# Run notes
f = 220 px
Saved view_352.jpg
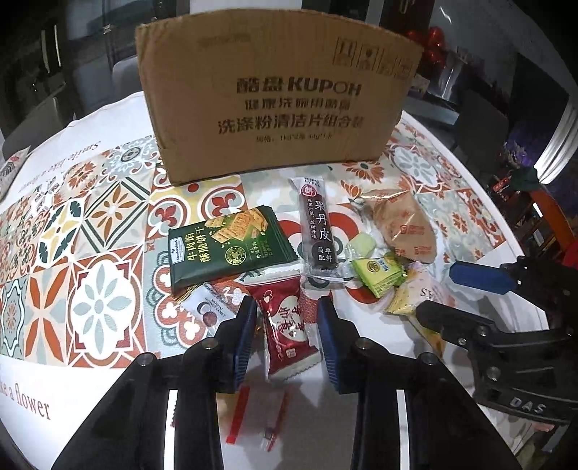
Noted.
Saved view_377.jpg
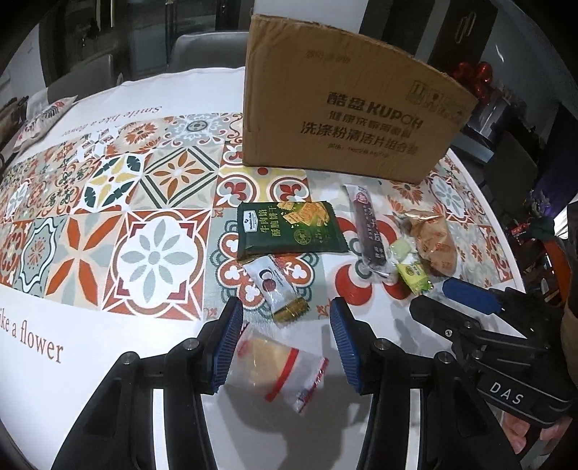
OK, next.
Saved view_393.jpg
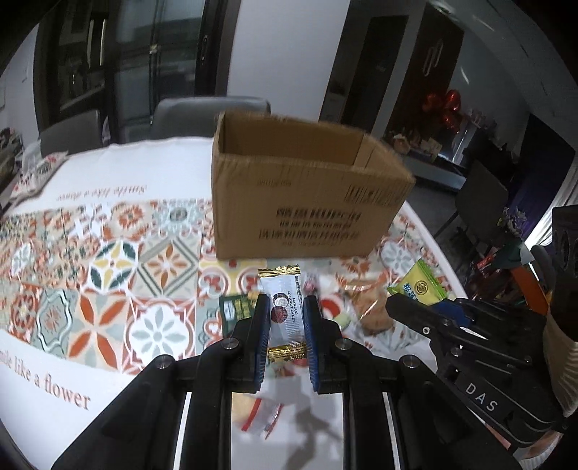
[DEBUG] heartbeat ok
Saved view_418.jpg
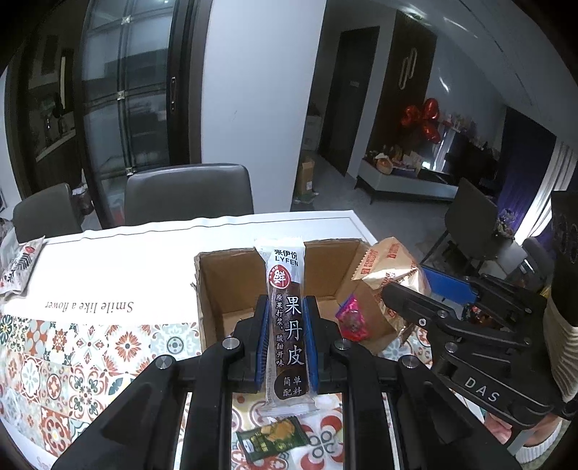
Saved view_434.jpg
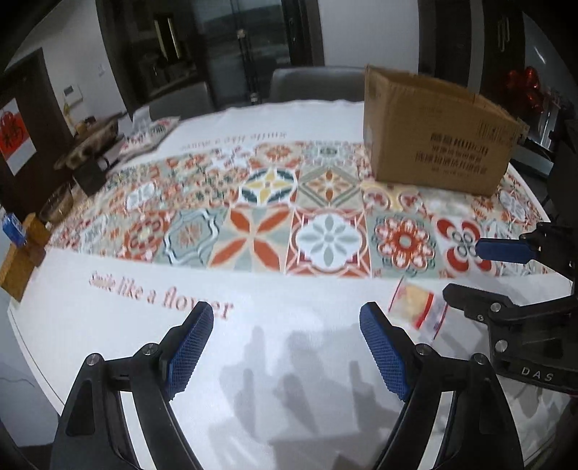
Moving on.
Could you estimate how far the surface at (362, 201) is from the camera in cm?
27.8 cm
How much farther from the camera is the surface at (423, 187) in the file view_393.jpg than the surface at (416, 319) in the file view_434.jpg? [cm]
218.8 cm
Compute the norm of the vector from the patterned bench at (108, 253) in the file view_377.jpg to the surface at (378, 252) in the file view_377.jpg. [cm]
23.1 cm
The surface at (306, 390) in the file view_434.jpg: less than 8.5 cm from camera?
No
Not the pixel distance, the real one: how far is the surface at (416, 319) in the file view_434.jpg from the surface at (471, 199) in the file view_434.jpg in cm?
24.6 cm
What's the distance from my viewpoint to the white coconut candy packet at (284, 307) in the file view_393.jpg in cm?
12.3 cm
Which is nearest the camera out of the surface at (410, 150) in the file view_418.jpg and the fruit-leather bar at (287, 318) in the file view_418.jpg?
The fruit-leather bar at (287, 318) in the file view_418.jpg
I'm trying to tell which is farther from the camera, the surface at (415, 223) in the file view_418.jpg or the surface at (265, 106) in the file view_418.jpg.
The surface at (415, 223) in the file view_418.jpg
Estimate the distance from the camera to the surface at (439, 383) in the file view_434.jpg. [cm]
5.2 cm
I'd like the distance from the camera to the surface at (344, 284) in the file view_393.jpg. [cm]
29.7 cm
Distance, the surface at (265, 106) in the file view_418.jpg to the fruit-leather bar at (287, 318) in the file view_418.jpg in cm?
122.8 cm
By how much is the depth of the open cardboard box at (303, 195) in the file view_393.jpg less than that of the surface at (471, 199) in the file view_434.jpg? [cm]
4.0 cm
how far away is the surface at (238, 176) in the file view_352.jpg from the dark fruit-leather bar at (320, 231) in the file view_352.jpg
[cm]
9.9 cm
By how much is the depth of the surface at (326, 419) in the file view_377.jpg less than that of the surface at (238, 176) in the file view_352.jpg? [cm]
8.4 cm
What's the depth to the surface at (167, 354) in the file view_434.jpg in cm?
6.9 cm
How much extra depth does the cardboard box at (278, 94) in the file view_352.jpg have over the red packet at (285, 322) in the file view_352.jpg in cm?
2.3 cm
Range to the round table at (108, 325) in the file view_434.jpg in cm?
20.6 cm
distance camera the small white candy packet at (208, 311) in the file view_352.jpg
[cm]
12.3 cm
